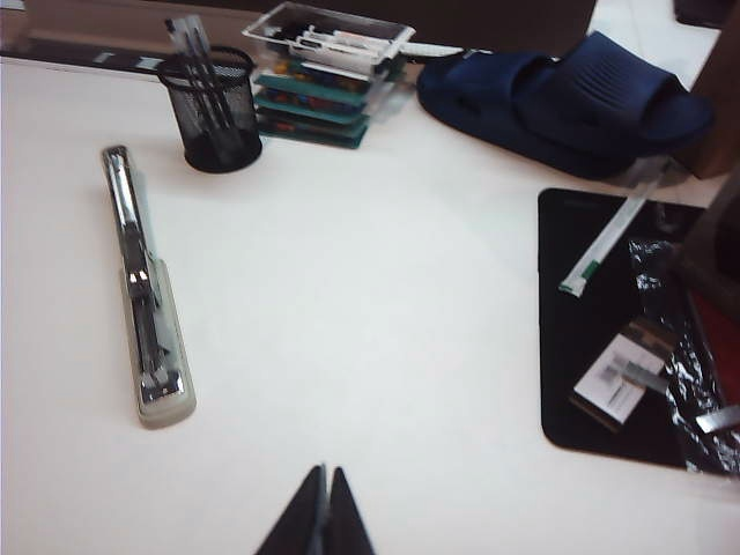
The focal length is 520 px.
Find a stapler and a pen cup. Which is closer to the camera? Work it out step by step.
Stapler: at (146, 303), depth ≈ 40.2 cm
Pen cup: at (214, 106), depth ≈ 50.8 cm
Comparison: 40.2 < 50.8
Closer: stapler
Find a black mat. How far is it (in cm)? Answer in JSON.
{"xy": [601, 325], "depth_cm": 42.8}
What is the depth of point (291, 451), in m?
0.35
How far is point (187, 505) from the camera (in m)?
0.33
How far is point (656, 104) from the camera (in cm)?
52.6
